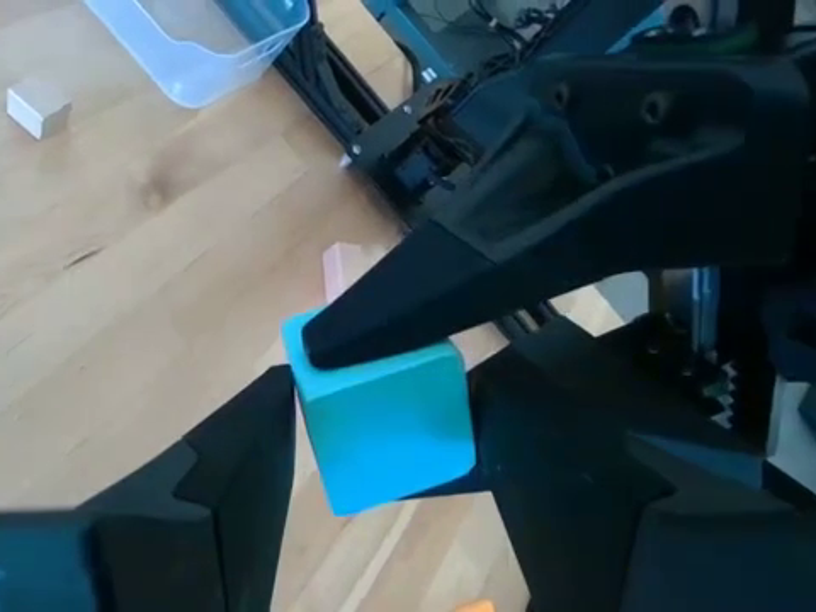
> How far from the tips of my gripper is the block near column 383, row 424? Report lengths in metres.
0.006
